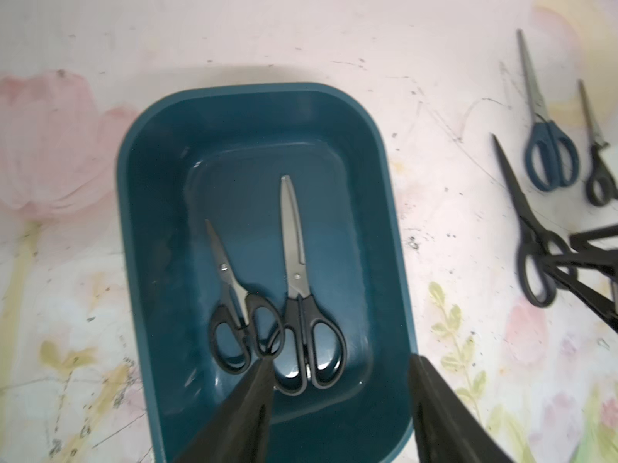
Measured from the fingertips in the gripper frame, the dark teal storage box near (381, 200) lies 1.1 in right, 0.7 in up and 4.5 in forward.
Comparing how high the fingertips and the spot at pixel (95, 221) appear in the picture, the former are lower.
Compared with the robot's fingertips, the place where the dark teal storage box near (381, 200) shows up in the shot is higher.
